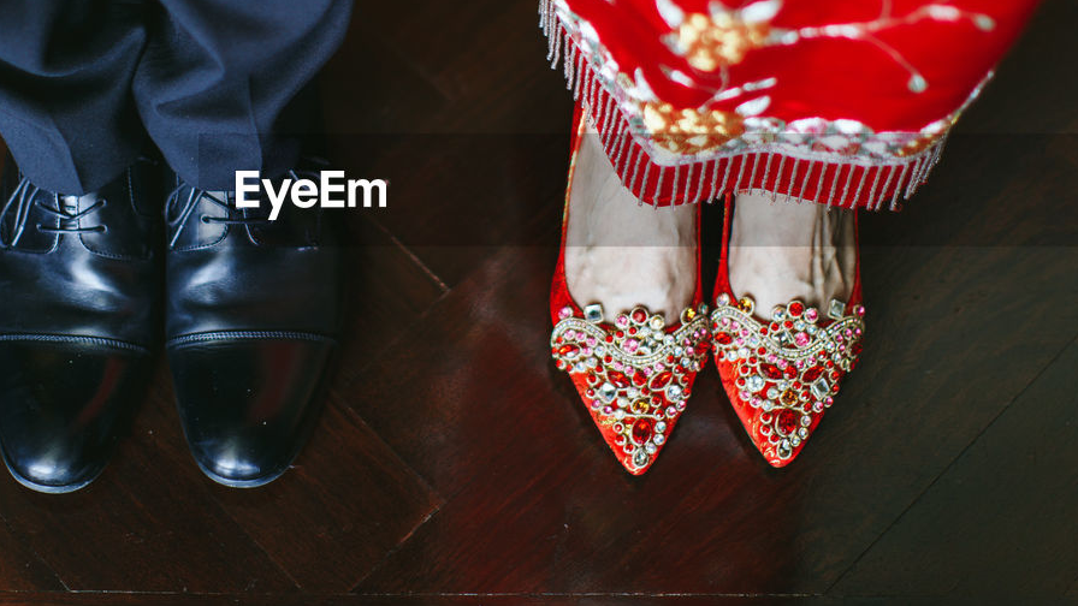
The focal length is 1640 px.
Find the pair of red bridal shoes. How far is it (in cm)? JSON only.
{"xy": [676, 350], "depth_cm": 94.2}
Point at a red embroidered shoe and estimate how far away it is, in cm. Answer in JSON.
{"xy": [627, 357], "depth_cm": 93.8}
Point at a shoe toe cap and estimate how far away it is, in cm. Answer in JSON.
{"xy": [248, 402], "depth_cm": 91.8}
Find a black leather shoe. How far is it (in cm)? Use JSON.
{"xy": [70, 322], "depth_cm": 92.9}
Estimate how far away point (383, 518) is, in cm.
93.2
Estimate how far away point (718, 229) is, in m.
0.981
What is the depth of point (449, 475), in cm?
94.1
